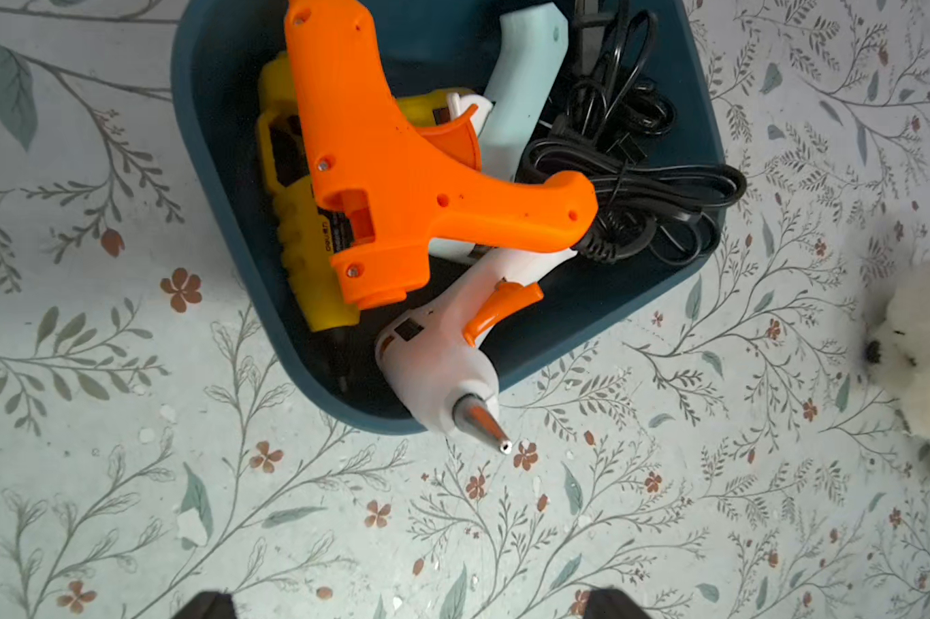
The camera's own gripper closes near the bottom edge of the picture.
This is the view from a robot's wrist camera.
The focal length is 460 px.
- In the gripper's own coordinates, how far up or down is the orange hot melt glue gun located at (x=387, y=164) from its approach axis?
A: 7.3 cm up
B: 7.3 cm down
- A
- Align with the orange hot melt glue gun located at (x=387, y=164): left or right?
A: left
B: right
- A
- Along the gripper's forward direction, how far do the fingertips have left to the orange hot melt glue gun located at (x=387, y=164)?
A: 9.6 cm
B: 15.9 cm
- A
